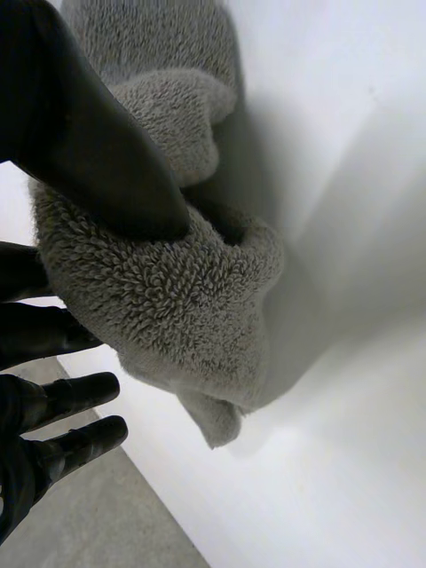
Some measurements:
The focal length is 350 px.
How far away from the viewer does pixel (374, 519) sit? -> Its depth is about 26cm.
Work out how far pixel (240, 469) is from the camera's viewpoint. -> Approximately 38cm.
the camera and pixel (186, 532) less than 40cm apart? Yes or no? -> No
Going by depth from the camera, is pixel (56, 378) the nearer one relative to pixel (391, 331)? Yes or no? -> No
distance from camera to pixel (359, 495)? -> Close to 26cm.
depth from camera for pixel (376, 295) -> Approximately 20cm.
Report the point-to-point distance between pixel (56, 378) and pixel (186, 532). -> That's roughly 38cm.
